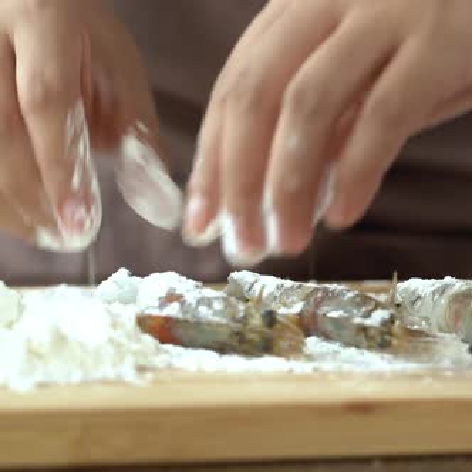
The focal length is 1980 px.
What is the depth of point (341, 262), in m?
0.944
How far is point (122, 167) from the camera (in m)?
0.783
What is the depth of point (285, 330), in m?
0.683
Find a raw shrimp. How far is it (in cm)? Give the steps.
Position in the image: (324, 309)
Edge pixels: (228, 280), (414, 334)
Apparent size = √((414 − 228)² + (334 − 280)²) = 194 px
Actual size ≈ 6.8 cm
Distance from the camera = focal length × actual size ÷ apparent size = 1980 × 6.8 ÷ 194 = 69.4 cm
